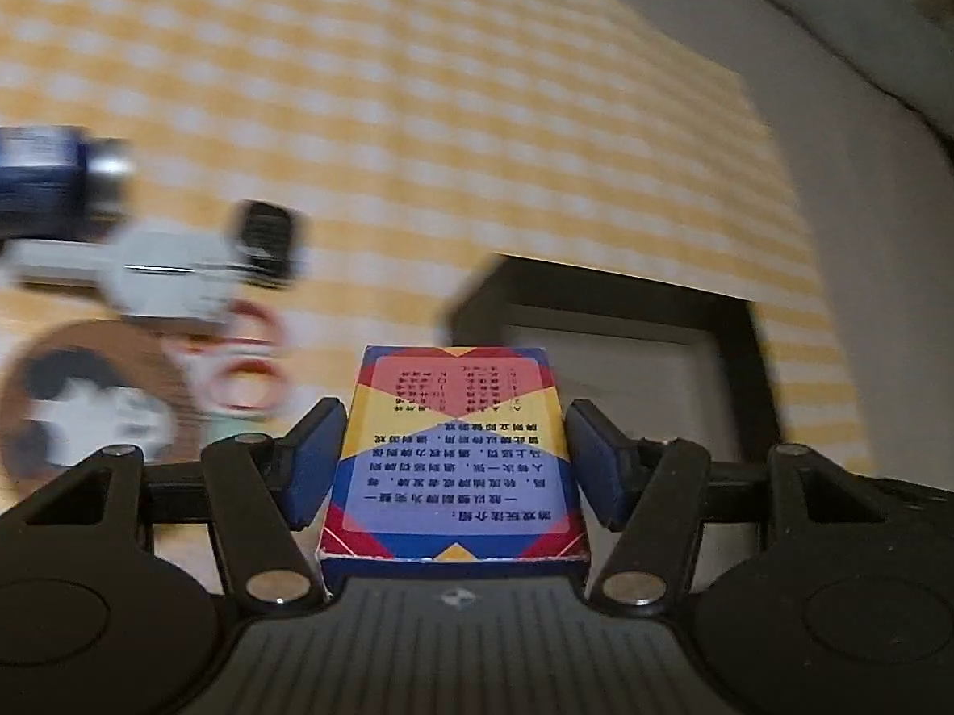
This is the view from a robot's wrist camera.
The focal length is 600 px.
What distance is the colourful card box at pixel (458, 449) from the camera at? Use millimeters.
Close to 120 mm.

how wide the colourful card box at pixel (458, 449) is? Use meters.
Just about 0.047 m.

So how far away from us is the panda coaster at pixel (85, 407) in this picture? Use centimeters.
The camera is 21.0 cm from the panda coaster at pixel (85, 407).

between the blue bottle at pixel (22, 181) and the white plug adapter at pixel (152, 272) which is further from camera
It would be the white plug adapter.

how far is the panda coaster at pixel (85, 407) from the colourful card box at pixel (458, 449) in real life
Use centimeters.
roughly 17.9 cm

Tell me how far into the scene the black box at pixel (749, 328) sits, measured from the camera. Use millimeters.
Around 363 mm.

